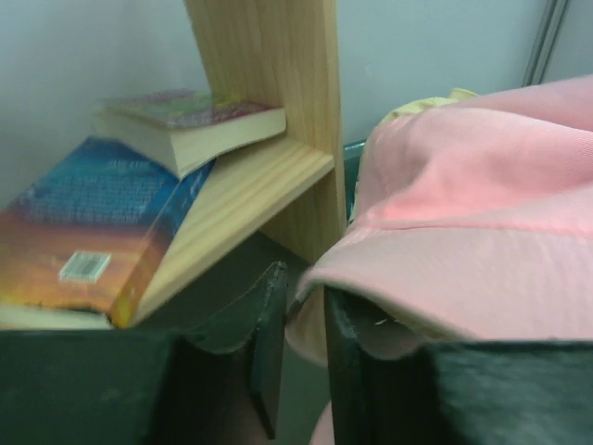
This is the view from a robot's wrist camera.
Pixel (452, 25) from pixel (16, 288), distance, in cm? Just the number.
74.6

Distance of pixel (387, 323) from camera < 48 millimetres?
Nope

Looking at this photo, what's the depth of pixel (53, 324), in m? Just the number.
0.229

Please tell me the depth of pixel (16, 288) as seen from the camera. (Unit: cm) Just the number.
24.2

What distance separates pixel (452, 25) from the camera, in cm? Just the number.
65.5

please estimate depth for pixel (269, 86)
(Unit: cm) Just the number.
37.2

